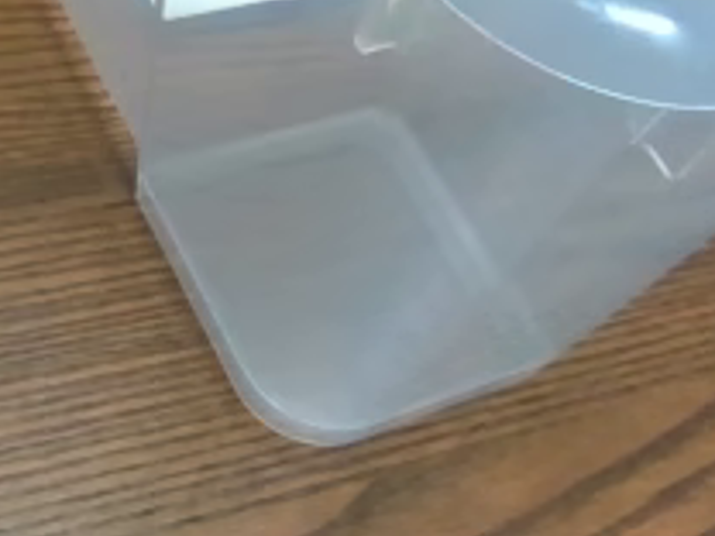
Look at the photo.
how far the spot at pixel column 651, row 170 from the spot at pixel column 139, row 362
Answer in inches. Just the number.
4.2
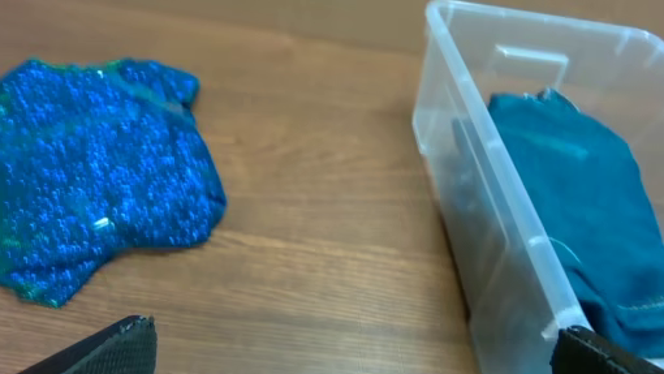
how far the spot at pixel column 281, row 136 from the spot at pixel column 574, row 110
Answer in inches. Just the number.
12.0
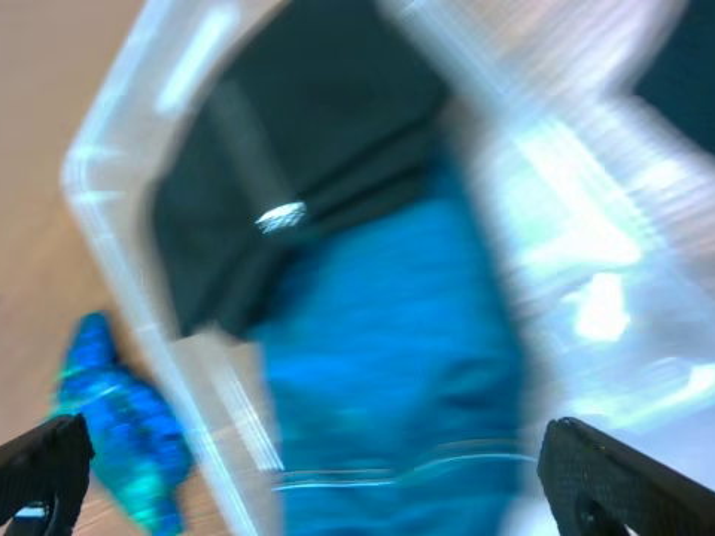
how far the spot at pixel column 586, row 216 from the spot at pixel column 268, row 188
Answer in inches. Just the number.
7.6
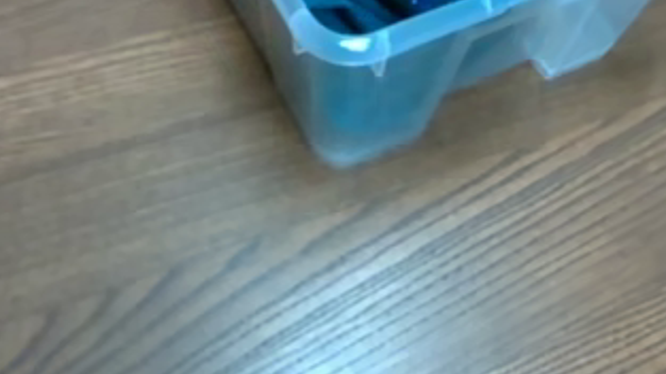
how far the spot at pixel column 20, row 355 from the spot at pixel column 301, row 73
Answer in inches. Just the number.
8.0
